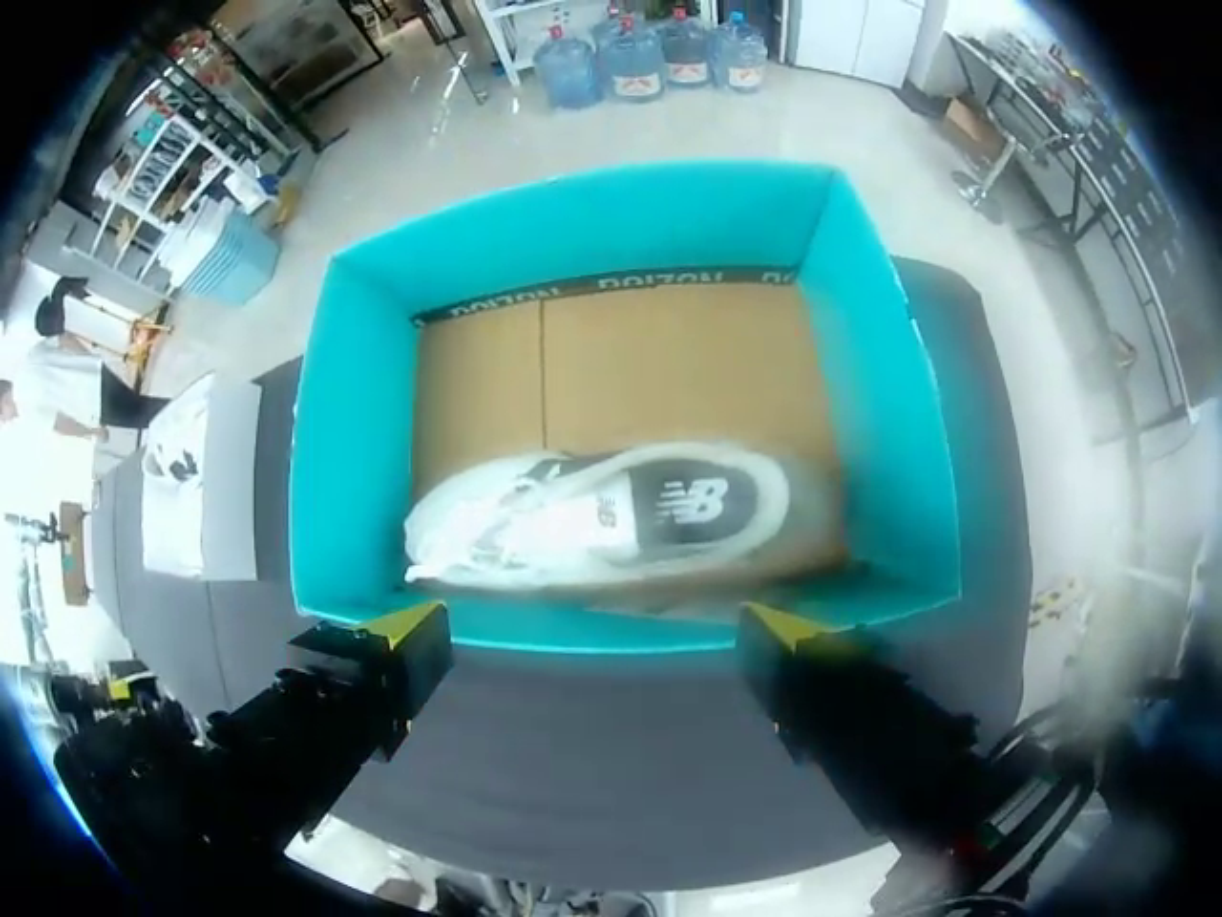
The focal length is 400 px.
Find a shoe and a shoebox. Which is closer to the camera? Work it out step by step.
Shoe: at (541, 520), depth ≈ 24.4 cm
Shoebox: at (575, 314), depth ≈ 36.2 cm
Compare the depths: 24.4 < 36.2
Closer: shoe
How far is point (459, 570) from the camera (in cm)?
25.7
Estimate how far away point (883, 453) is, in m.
0.23
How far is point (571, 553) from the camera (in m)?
0.24
